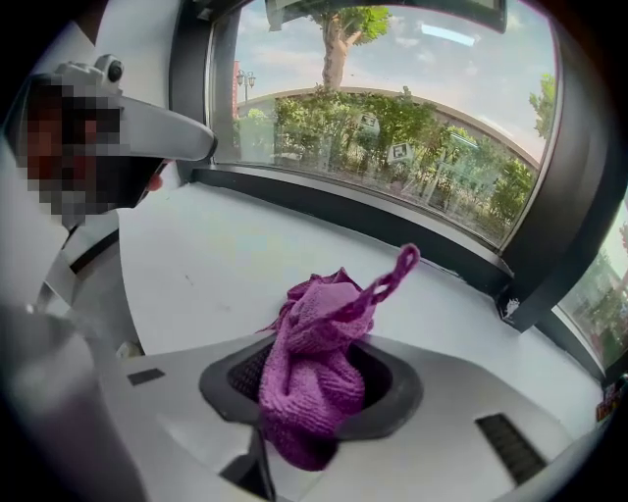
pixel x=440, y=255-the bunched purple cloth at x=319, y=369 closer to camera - The bunched purple cloth at x=319, y=369
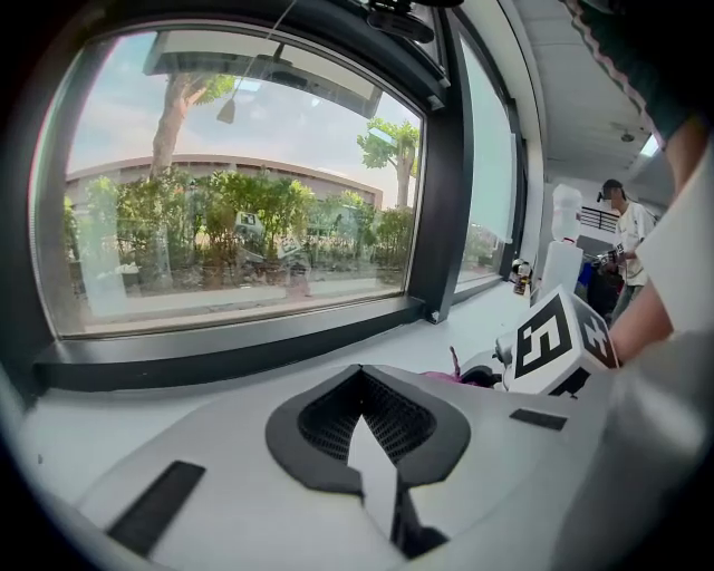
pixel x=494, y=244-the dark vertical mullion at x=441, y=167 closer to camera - The dark vertical mullion at x=441, y=167
